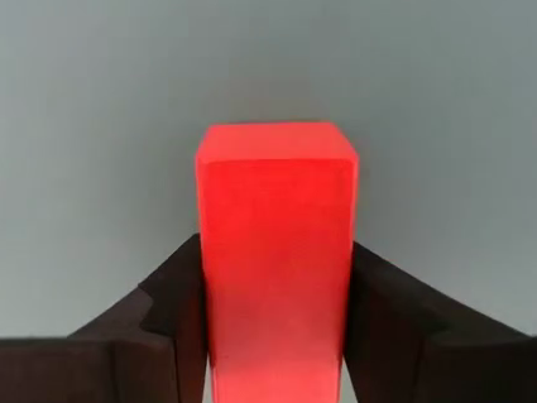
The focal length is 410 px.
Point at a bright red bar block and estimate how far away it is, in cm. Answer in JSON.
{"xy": [274, 168], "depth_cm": 6.9}
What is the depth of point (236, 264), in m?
0.076
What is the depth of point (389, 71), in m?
0.089
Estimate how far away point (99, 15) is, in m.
0.088
